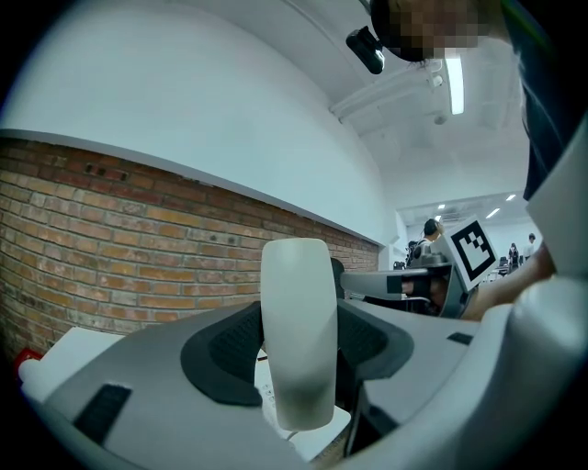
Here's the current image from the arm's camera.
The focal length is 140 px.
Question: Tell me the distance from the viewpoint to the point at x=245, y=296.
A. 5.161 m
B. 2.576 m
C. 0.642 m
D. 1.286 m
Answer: C.

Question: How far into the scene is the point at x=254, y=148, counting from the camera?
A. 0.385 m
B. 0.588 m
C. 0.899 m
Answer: B.

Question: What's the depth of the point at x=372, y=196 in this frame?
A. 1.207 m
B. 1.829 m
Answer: B.

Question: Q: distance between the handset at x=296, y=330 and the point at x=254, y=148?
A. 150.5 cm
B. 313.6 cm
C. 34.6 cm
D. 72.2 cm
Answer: D.

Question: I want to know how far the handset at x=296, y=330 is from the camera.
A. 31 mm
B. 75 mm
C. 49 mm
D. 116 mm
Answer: B.

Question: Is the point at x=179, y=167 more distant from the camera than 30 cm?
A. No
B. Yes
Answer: B.

